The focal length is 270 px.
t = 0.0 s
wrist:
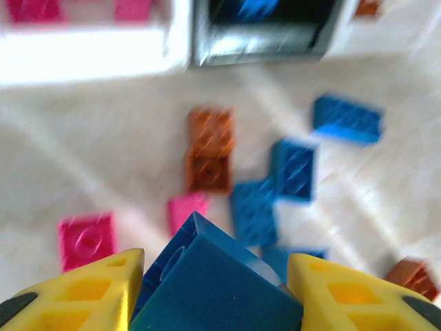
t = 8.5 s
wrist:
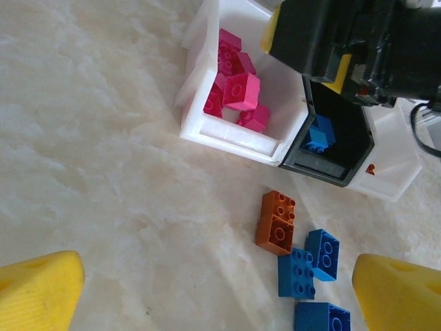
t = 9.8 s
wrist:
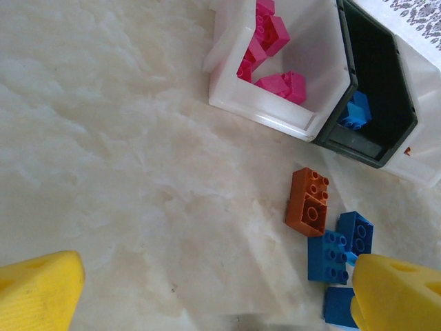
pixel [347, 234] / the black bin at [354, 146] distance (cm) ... 9.9
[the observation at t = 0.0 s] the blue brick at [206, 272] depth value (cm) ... 6.9
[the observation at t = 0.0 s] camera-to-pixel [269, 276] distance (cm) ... 8.0
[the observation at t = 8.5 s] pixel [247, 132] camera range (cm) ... 27.5
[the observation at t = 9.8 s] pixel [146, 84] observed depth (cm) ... 23.5
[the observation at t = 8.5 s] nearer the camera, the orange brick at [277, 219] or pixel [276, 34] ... pixel [276, 34]
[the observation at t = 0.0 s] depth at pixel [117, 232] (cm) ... 18.8
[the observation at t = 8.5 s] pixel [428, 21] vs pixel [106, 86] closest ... pixel [428, 21]
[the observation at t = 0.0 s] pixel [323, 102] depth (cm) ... 23.8
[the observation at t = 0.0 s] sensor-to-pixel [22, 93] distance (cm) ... 18.3
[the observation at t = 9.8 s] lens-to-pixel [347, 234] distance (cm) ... 27.9
